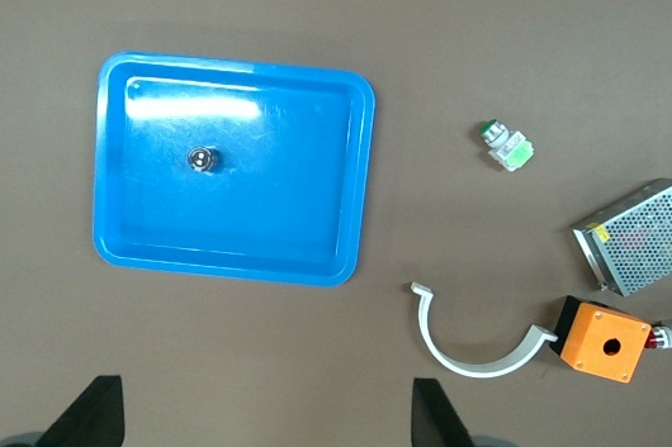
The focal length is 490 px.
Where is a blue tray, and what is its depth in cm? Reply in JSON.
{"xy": [231, 174], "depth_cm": 62.8}
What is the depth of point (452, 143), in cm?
61.7
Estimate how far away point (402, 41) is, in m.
0.60
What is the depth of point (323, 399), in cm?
67.3
